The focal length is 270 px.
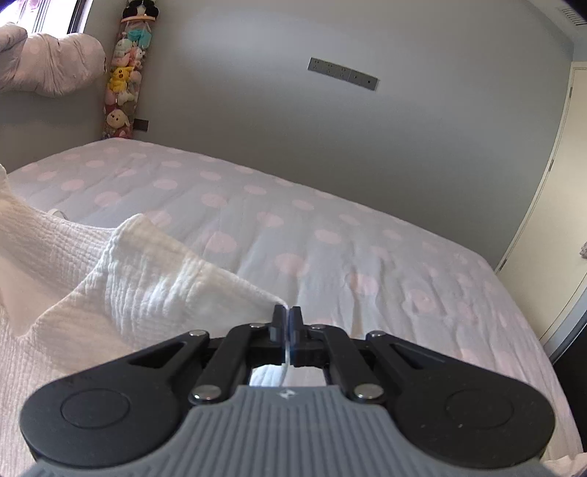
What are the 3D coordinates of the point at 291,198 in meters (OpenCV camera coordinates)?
(0.009, -0.153, 0.844)

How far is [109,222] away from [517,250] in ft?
7.779

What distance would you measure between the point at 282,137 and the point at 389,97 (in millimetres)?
717

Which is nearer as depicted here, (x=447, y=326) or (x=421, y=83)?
(x=447, y=326)

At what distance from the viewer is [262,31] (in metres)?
1.320

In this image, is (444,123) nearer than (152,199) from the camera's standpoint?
No

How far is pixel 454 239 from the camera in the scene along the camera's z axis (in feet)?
5.676

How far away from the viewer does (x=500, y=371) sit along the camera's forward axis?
0.402m

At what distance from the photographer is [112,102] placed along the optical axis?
1.451 meters

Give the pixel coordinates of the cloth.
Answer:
(128,278)

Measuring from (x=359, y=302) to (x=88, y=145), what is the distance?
3.644 ft

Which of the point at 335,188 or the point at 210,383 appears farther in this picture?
the point at 335,188

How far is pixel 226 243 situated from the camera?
1.749ft

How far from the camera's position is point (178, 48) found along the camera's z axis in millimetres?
1402

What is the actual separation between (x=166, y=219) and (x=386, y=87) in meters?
1.499

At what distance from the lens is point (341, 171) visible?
1640 mm

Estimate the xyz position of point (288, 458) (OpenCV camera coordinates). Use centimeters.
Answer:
(0.0, 3.7, 3.9)

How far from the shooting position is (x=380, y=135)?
1517 mm
